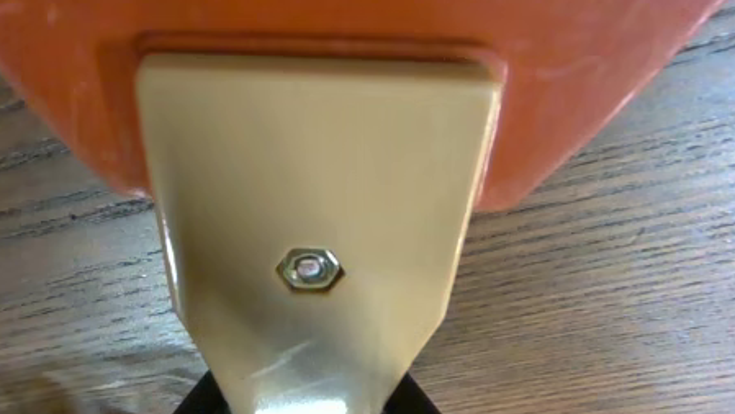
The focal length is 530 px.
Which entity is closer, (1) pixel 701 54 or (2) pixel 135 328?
(1) pixel 701 54

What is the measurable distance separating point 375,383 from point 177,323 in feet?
0.126

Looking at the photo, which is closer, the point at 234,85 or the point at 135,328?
the point at 234,85

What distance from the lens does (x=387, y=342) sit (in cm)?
6.7

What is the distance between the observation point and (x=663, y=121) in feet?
0.234

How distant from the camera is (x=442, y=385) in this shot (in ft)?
0.333

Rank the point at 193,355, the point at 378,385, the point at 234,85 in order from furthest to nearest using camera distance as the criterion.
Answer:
the point at 193,355, the point at 378,385, the point at 234,85

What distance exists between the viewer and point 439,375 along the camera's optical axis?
10.0cm

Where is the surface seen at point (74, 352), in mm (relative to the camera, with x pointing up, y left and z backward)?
(-27, 54, -93)

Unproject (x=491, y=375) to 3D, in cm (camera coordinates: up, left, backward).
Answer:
(-3.1, -2.2, -10.0)

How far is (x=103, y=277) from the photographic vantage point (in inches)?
3.25

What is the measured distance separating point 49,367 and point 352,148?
81mm

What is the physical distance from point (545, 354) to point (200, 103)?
7.6 centimetres

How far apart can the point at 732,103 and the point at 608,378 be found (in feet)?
0.178

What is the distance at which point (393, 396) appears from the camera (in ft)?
0.251

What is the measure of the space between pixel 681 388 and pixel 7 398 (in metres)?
0.130

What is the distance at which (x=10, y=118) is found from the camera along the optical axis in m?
0.066

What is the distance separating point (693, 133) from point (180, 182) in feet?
0.211

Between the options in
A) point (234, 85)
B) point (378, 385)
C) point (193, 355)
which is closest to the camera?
point (234, 85)

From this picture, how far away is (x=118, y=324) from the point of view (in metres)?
0.089

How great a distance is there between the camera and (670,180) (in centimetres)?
7.7

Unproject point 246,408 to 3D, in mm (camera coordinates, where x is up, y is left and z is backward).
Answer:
(-28, 17, -73)
